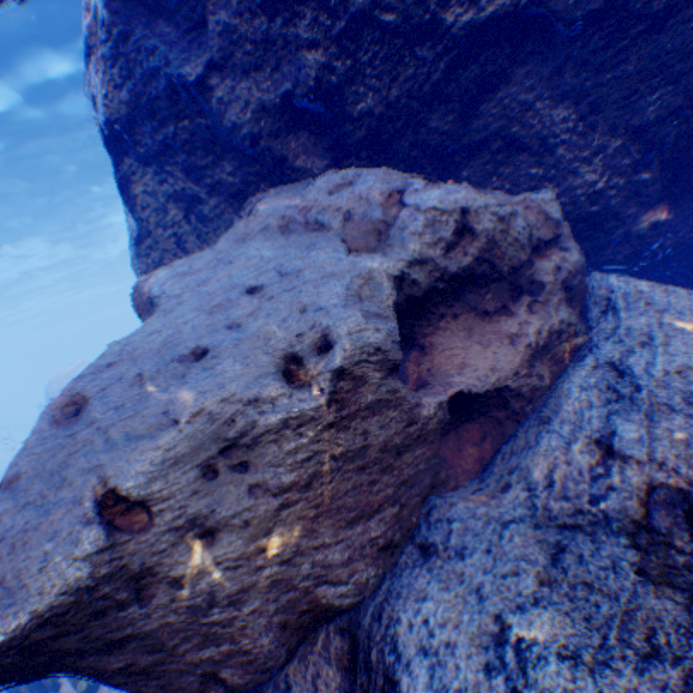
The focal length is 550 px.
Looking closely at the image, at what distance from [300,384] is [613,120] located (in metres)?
3.06

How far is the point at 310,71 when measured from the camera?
143 inches

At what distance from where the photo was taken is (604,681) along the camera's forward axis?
161 centimetres

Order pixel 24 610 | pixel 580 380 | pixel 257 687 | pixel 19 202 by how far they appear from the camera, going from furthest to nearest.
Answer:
pixel 19 202 → pixel 580 380 → pixel 257 687 → pixel 24 610

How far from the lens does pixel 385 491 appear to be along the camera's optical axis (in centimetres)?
275

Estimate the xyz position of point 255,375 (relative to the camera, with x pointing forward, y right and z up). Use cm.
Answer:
(262, -44, -15)

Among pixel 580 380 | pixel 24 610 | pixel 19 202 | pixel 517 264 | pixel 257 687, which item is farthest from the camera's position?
pixel 19 202

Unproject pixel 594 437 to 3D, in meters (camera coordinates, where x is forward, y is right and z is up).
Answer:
(2.79, 1.26, -0.47)

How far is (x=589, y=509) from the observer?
2.45 m

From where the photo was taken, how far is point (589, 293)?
3.85 metres

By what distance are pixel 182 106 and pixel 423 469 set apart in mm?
3088

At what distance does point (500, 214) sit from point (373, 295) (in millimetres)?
1020

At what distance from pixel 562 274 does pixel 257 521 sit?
2.49 m

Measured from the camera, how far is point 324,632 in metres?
2.61

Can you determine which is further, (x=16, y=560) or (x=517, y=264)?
(x=517, y=264)

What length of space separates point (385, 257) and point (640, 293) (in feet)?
6.05

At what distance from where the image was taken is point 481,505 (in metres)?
2.73

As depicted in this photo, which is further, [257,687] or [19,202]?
[19,202]

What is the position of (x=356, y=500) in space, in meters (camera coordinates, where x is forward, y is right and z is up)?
(2.66, 0.05, -0.77)

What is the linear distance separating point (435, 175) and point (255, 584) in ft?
10.8

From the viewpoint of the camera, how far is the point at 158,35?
3.83m

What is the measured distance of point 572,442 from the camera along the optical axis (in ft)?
9.25

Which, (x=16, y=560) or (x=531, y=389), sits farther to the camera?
(x=531, y=389)
